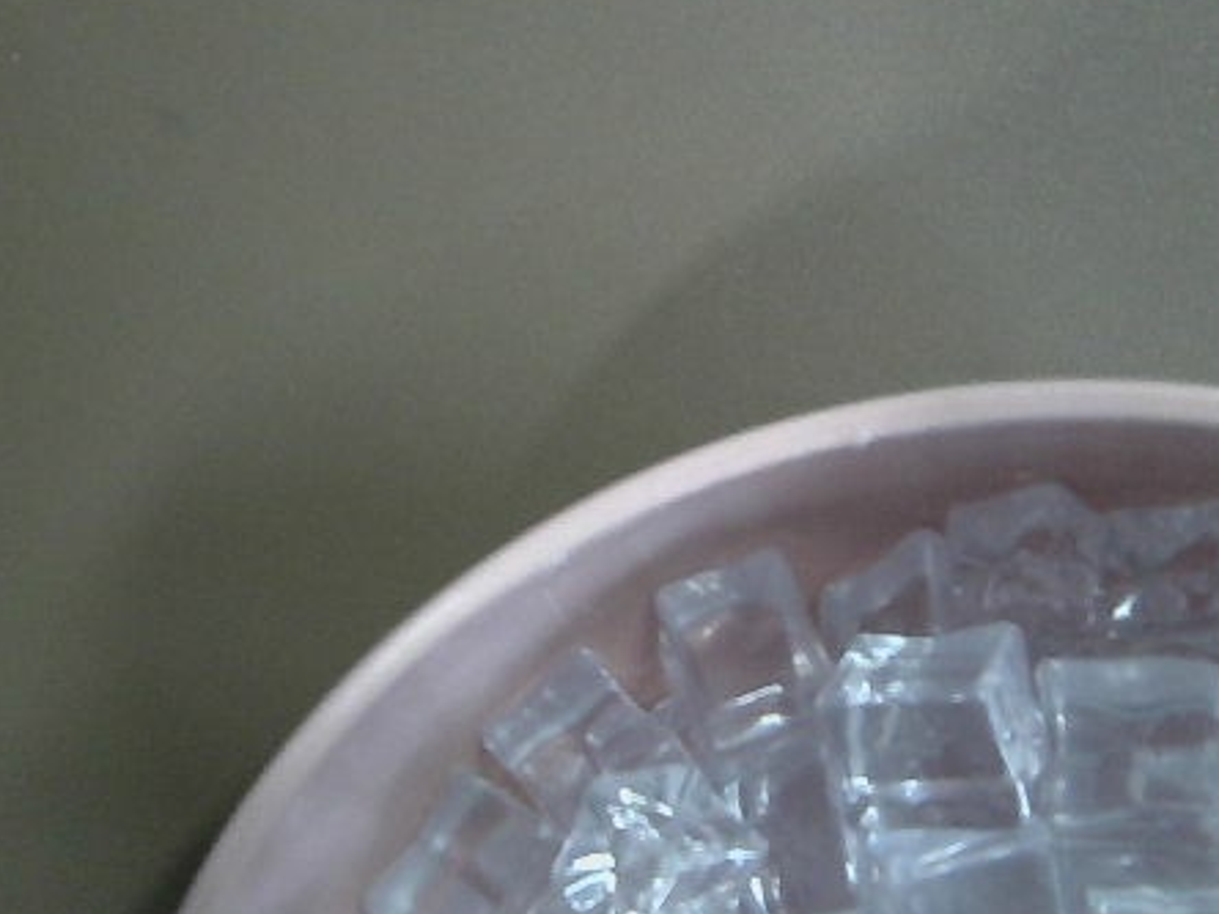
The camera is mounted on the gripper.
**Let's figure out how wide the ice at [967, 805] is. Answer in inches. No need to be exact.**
Around 1 in across.

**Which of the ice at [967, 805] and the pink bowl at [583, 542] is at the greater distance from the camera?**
I'd go with the ice.

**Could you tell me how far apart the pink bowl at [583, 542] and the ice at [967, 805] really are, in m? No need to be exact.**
Straight line: 0.07 m.

